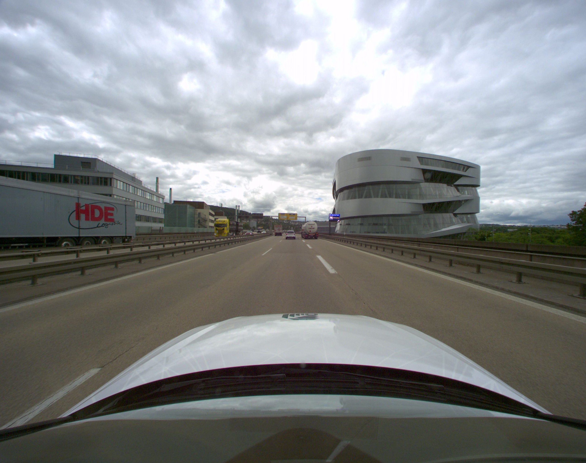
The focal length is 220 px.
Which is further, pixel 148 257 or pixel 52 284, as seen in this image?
pixel 148 257

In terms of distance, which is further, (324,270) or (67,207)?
(67,207)

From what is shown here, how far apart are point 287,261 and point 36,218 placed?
1369 centimetres

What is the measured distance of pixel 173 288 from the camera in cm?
600

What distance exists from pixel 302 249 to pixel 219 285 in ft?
39.3

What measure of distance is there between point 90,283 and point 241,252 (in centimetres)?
942

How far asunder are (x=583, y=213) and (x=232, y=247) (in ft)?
271

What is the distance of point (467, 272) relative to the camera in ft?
24.1

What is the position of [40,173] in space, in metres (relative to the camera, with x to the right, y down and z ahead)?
(-53.49, -11.73, 45.64)

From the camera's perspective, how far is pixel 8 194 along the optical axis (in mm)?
10574

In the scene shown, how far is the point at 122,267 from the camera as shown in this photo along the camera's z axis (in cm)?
882

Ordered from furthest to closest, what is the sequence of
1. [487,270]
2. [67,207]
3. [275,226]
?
[275,226]
[67,207]
[487,270]

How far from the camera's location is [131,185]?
58.0 m

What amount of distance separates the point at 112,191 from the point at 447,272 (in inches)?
2496

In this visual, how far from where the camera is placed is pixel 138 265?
9.53 metres

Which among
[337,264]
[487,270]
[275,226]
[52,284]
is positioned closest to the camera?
[52,284]

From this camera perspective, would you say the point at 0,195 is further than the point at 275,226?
No

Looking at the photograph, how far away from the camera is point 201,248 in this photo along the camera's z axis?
17.7 meters

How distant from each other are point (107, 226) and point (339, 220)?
33841 millimetres

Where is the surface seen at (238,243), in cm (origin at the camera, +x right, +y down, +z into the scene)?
(-720, 157, 2684)

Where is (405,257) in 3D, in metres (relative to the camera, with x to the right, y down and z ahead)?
(5.63, 1.40, 11.37)

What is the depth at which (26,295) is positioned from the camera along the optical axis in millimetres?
5092

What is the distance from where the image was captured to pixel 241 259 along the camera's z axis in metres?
11.8
